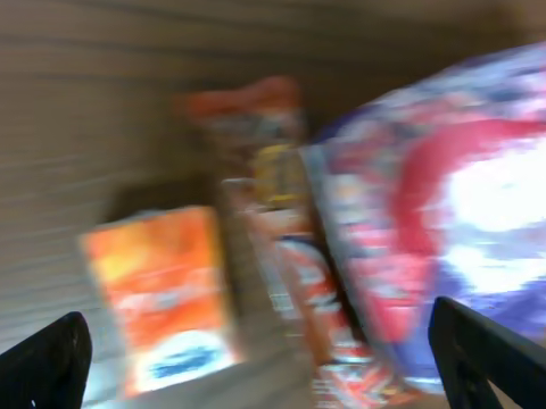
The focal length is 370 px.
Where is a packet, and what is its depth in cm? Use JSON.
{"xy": [465, 219], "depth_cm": 14.3}
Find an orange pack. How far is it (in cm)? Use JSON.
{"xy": [155, 257], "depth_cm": 14.2}
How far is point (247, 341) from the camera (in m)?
0.19
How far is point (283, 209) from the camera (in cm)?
16.1
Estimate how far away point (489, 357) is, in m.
0.07
